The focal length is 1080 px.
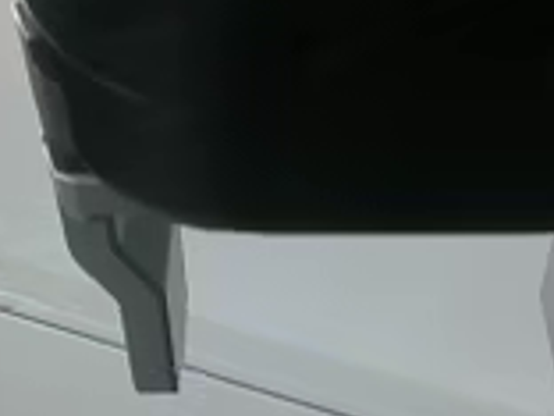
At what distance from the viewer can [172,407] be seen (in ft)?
4.21

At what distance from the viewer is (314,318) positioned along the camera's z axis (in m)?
1.52

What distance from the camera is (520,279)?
1.44 metres

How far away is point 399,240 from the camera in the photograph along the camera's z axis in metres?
1.49

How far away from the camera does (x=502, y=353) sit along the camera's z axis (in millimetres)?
1438

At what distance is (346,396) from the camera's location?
49.58 inches

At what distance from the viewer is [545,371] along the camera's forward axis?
1.42m

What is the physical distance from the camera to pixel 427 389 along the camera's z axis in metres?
1.42

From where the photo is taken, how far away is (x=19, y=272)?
1541 millimetres
